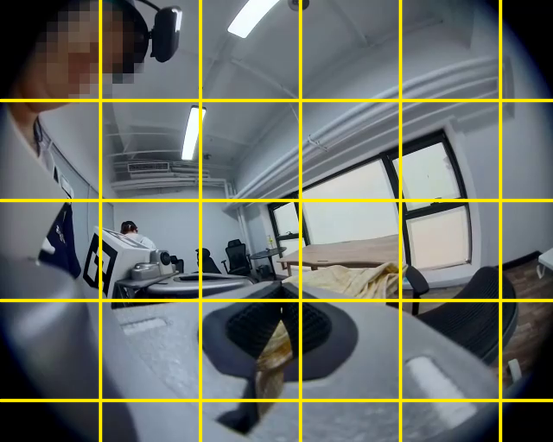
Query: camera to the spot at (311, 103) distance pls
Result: Estimated at 5.5 ft.
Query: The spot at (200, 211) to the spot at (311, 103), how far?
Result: That's roughly 11.5 ft.
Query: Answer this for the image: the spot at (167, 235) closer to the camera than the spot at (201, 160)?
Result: Yes
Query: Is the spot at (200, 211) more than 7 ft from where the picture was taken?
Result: Yes
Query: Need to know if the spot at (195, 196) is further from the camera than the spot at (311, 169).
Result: Yes
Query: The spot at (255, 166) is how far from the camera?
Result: Roughly 9.6 ft from the viewpoint.
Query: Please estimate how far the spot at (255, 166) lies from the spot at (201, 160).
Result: About 5.2 ft, straight-line.
